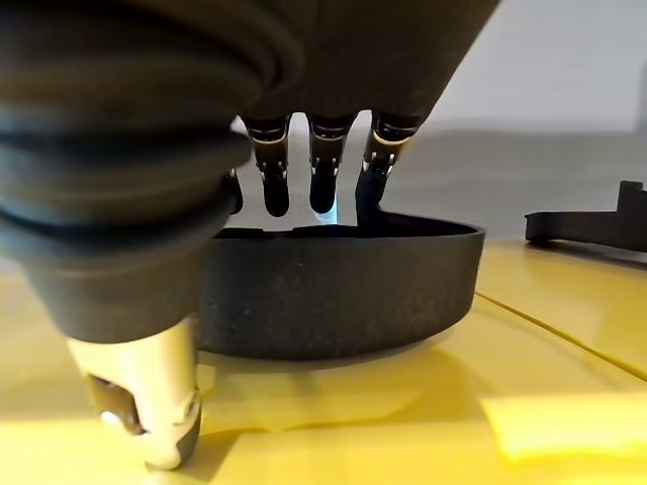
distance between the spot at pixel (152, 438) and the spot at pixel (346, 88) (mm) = 101
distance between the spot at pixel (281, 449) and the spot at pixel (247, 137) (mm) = 90
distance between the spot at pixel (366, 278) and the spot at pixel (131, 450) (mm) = 94
